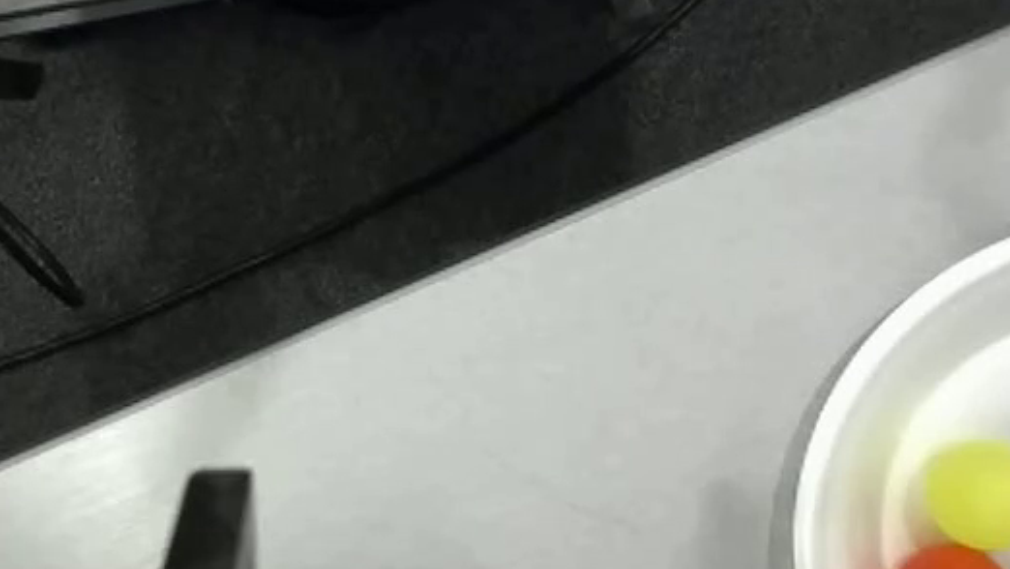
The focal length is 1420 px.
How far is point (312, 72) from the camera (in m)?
1.269
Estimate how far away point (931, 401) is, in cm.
51.3
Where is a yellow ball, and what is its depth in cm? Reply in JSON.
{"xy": [981, 473], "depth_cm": 48.8}
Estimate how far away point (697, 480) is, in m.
0.526
